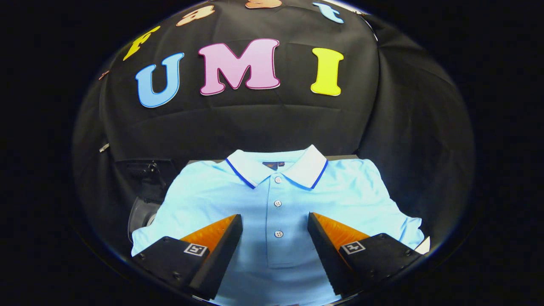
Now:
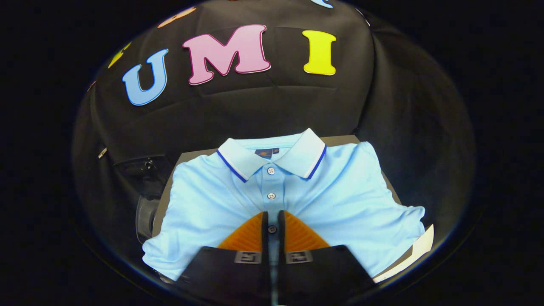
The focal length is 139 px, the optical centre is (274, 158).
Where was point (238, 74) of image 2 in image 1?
[248, 89]
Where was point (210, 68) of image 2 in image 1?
[222, 80]
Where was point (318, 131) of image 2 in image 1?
[320, 151]
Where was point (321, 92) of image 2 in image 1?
[325, 112]
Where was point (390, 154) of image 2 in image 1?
[389, 173]
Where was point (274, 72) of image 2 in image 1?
[282, 90]
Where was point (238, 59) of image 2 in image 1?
[250, 74]
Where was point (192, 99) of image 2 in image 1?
[201, 109]
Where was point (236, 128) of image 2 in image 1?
[240, 143]
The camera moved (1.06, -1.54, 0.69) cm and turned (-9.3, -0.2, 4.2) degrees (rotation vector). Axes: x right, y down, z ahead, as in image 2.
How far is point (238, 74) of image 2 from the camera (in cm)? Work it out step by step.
In image 1: (248, 89)
Lens distortion: too large to triangulate
Depth by eye ~ 45.8 cm
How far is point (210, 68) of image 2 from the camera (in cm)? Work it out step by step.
In image 1: (222, 80)
Lens distortion: too large to triangulate
Depth by eye ~ 40.6 cm
